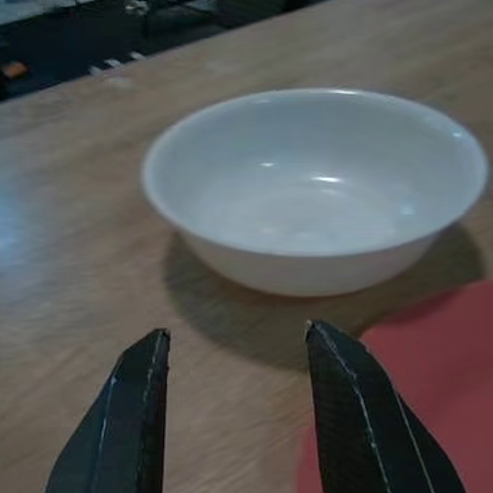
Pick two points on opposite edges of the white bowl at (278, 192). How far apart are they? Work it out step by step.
True span ≈ 14.4 cm
Endpoints: (146, 192), (480, 192)
Span in the image = 480 - 146 = 334 px
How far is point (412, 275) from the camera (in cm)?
26.7
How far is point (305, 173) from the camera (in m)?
0.32
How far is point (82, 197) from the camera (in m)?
0.36
